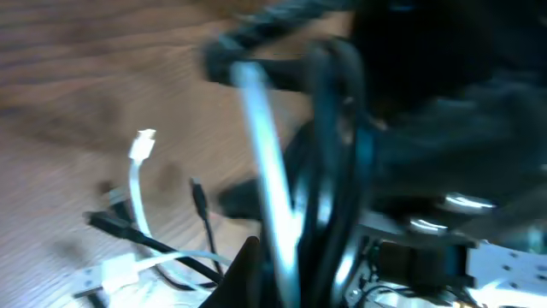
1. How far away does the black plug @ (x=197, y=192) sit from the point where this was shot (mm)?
It's 302 millimeters away.
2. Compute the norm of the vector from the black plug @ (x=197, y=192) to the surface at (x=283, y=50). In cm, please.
Looks like 24.1 centimeters.
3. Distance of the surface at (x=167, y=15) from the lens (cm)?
It's roughly 30.5 centimeters from the lens.
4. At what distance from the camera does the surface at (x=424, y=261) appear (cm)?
I'd say 38.1 centimeters.
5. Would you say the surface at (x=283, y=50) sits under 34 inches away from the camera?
yes
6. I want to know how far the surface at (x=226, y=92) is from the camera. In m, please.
0.343 meters.
